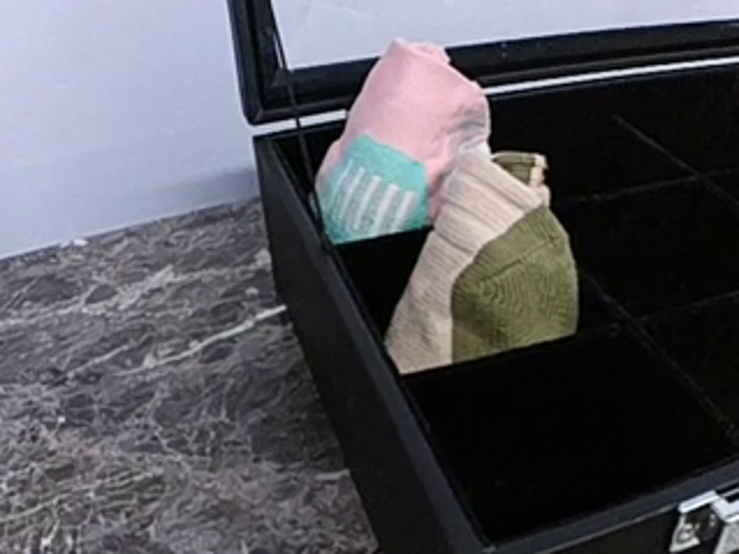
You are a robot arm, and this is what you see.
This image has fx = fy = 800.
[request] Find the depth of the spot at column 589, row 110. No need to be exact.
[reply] Around 37 centimeters.
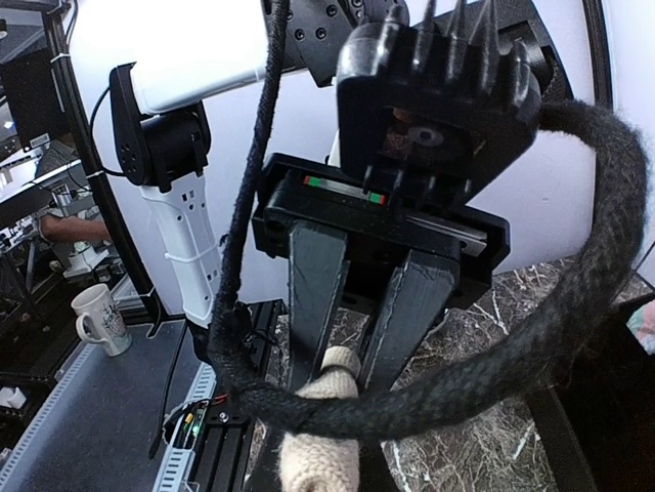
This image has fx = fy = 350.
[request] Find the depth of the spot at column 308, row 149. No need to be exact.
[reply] Around 59 centimeters.
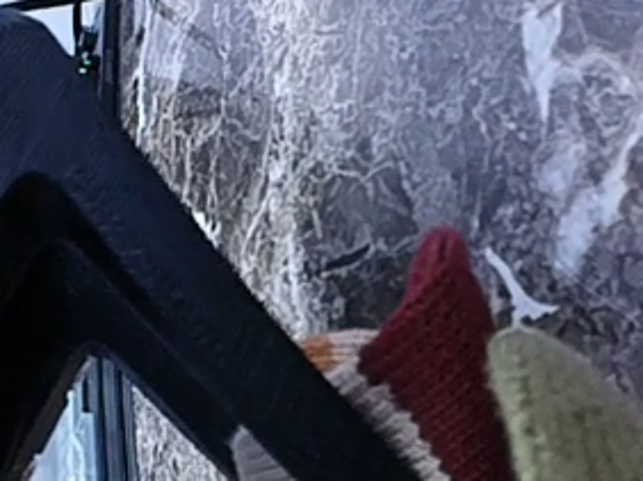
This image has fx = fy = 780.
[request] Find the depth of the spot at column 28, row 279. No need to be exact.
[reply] Around 9 centimeters.
